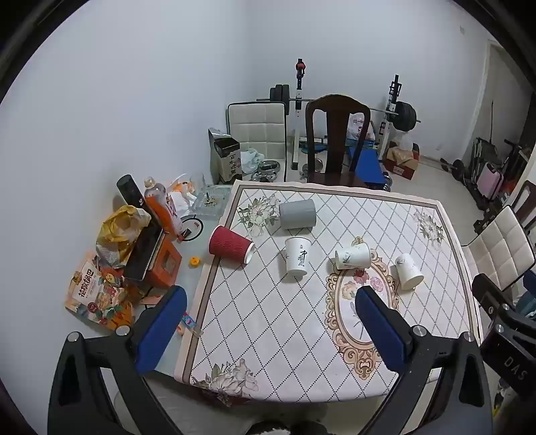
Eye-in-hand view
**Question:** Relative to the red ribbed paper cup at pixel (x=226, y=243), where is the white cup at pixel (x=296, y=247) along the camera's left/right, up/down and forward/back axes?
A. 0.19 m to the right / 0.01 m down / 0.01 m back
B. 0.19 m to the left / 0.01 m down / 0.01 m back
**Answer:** A.

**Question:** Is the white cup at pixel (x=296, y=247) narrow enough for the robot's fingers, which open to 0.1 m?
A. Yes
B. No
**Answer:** A.

